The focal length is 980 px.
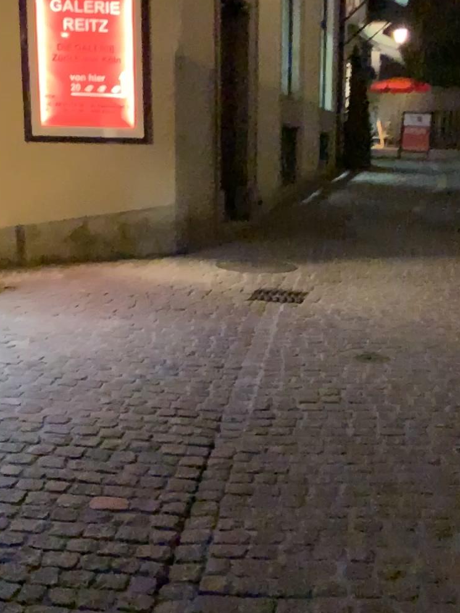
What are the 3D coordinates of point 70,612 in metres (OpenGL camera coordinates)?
(-0.41, -0.79, -2.53)

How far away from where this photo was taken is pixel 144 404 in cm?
422

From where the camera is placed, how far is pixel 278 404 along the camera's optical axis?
4309mm

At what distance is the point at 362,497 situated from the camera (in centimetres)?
329

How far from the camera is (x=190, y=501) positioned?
326 centimetres

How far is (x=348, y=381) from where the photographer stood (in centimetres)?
467

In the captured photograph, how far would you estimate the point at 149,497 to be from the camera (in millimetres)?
3285

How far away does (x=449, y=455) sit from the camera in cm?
367

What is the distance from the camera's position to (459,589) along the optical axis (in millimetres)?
2624

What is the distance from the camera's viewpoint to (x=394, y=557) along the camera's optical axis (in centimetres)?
284
